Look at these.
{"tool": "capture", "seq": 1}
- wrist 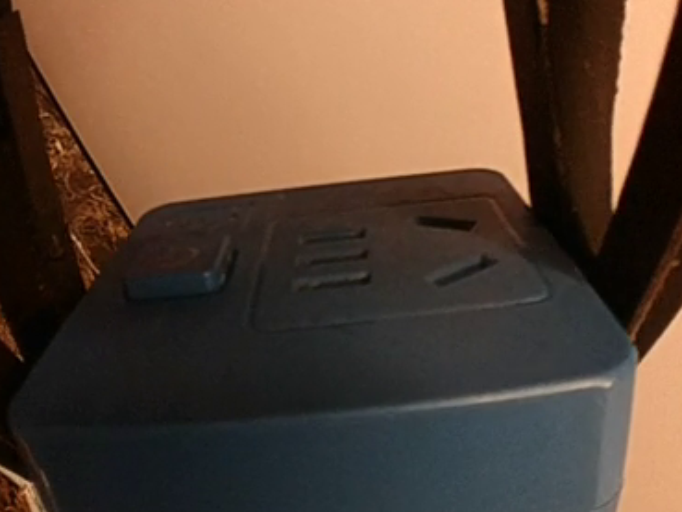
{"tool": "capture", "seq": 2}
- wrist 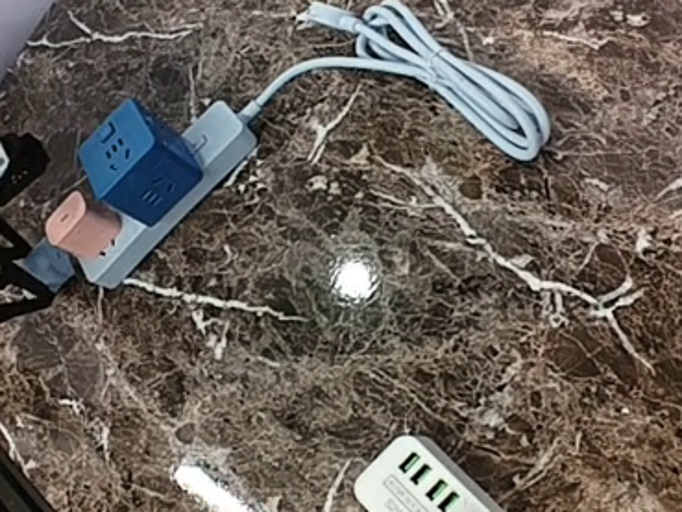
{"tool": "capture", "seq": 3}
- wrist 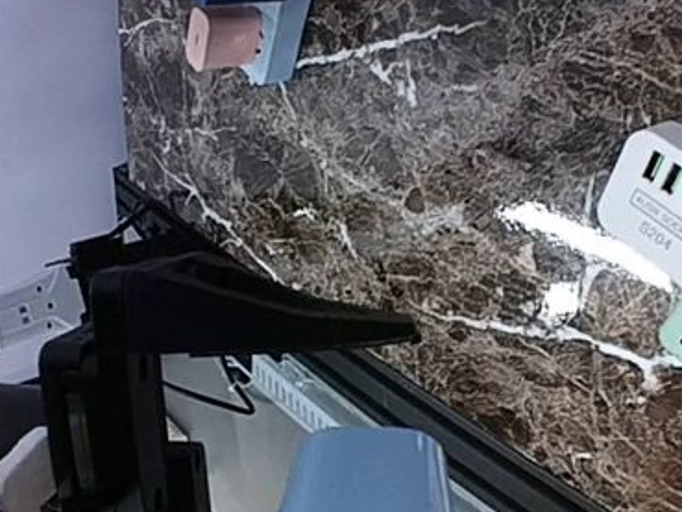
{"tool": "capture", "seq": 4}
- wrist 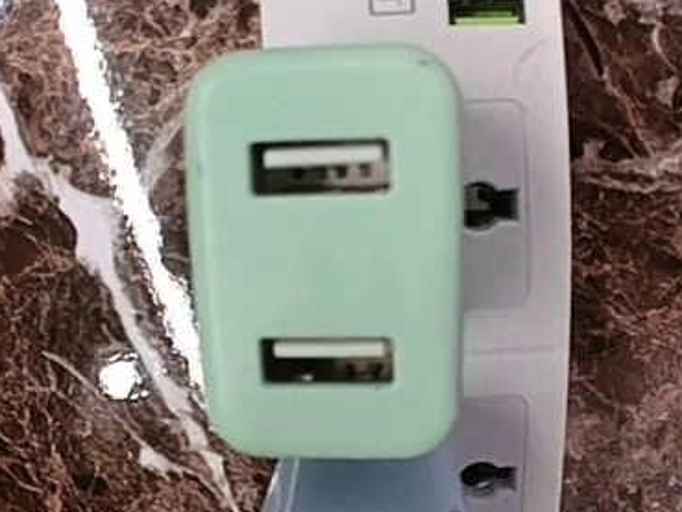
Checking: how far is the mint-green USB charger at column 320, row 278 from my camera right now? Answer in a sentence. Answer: The estimated depth of the mint-green USB charger at column 320, row 278 from the camera is 5.7 cm.
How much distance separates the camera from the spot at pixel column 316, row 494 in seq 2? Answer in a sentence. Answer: The depth at the spot at pixel column 316, row 494 in seq 2 is 37.8 cm.
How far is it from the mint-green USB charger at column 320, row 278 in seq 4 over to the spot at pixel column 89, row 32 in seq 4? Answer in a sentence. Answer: distance from the mint-green USB charger at column 320, row 278 in seq 4 to the spot at pixel column 89, row 32 in seq 4 is roughly 10.3 cm
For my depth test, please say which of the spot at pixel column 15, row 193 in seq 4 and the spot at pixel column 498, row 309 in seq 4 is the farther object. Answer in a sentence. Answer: Of the spot at pixel column 15, row 193 in seq 4 and the spot at pixel column 498, row 309 in seq 4, the more distant from the viewpoint is the spot at pixel column 15, row 193 in seq 4.
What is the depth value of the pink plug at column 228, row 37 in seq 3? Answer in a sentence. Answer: The pink plug at column 228, row 37 in seq 3 sits 40.2 cm from the camera.
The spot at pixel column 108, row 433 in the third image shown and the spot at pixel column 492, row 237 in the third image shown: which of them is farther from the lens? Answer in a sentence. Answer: Of the spot at pixel column 108, row 433 in the third image shown and the spot at pixel column 492, row 237 in the third image shown, the one farther from the camera is the spot at pixel column 492, row 237 in the third image shown.
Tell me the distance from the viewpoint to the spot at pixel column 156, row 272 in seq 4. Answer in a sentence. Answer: The depth at the spot at pixel column 156, row 272 in seq 4 is 13.7 cm.
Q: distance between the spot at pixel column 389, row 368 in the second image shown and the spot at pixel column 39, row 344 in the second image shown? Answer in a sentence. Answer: From the spot at pixel column 389, row 368 in the second image shown to the spot at pixel column 39, row 344 in the second image shown it is 32.1 cm.
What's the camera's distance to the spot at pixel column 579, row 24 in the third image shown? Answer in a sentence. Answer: Seen from the camera, the spot at pixel column 579, row 24 in the third image shown lies at a depth of 26.4 cm.
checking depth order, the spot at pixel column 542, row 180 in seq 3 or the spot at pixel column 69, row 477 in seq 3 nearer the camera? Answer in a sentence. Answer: From the camera's viewpoint, the closer of the spot at pixel column 542, row 180 in seq 3 and the spot at pixel column 69, row 477 in seq 3 is the spot at pixel column 69, row 477 in seq 3.
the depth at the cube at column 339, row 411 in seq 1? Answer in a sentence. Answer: The distance from the camera to the cube at column 339, row 411 in seq 1 is 4.9 cm.
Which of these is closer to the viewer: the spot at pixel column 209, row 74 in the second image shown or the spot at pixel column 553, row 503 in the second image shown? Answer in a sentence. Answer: Of the spot at pixel column 209, row 74 in the second image shown and the spot at pixel column 553, row 503 in the second image shown, nearest the camera position is the spot at pixel column 553, row 503 in the second image shown.
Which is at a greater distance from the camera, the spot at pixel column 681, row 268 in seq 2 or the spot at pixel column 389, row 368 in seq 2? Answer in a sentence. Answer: From the camera's viewpoint, the farther of the spot at pixel column 681, row 268 in seq 2 and the spot at pixel column 389, row 368 in seq 2 is the spot at pixel column 389, row 368 in seq 2.
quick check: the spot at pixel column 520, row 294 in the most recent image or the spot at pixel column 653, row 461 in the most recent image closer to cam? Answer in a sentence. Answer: Between the spot at pixel column 520, row 294 in the most recent image and the spot at pixel column 653, row 461 in the most recent image, the one more in the foreground is the spot at pixel column 520, row 294 in the most recent image.
